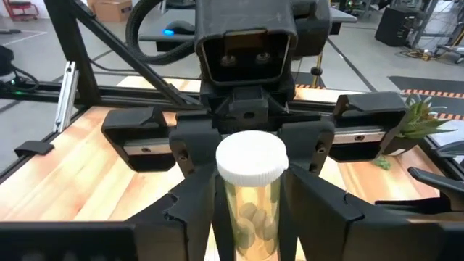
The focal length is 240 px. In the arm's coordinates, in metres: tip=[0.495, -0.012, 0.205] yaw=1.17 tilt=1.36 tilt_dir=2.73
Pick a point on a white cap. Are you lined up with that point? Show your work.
White cap: at (251, 159)
Spot straight below the gripper: (253, 172)
Gap right in the image: about -0.005 m
Gap up in the image: about -0.019 m, after correcting for the viewing angle (in raw pixels, the point is above the landing spot)
Image right, in the arm's axes = (cos(yaw), sin(yaw)) = (cos(1.17), sin(1.17)) = (0.390, 0.921)
Image up, in the arm's axes = (-sin(yaw), cos(yaw)) = (-0.921, 0.390)
Move = gap right * image right + gap up * image up = -0.005 * (0.390, 0.921) + (-0.019) * (-0.921, 0.390) = (0.016, -0.012) m
Goal = tip + move = (0.495, -0.012) + (0.016, -0.012) = (0.511, -0.024) m
Distance to move = sqrt(0.016^2 + (-0.012)^2) = 0.02000 m
Lined up (within 0.02 m)? 0.02000 >= 0.02, so no
